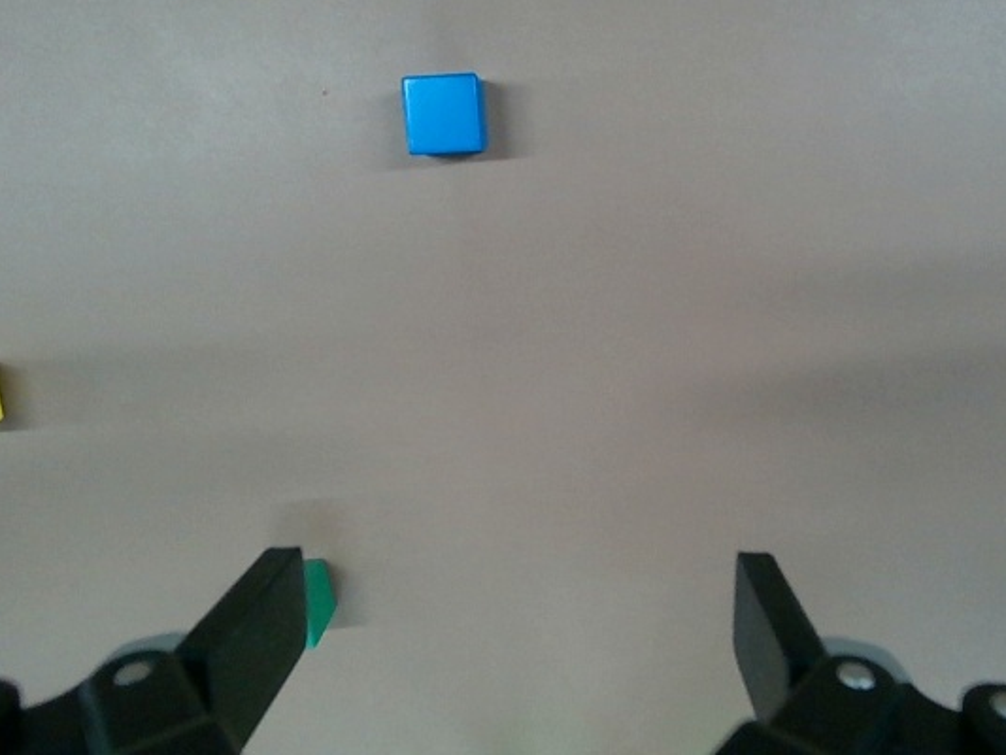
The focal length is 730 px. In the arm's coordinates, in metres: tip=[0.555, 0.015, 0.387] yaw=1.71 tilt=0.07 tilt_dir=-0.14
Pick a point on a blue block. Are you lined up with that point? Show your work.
Blue block: at (444, 104)
Where the gripper would land: (567, 287)
Offset right in the picture ≈ -0.076 m
Offset up in the picture ≈ 0.131 m
Picture right, in the arm's axes = (cos(yaw), sin(yaw)) = (cos(1.71), sin(1.71)) = (-0.139, 0.990)
Picture up, in the arm's axes = (-sin(yaw), cos(yaw)) = (-0.990, -0.139)
Move = offset right × picture right + offset up × picture up = -0.076 × (-0.139, 0.990) + 0.131 × (-0.990, -0.139) = (-0.119, -0.093) m
New position = tip + move = (0.555, 0.015) + (-0.119, -0.093) = (0.436, -0.078) m
Length of the move = √((-0.119)² + (-0.093)²) = 0.151 m
Lined up (within 0.02 m)? 0.151 ≥ 0.02, so no
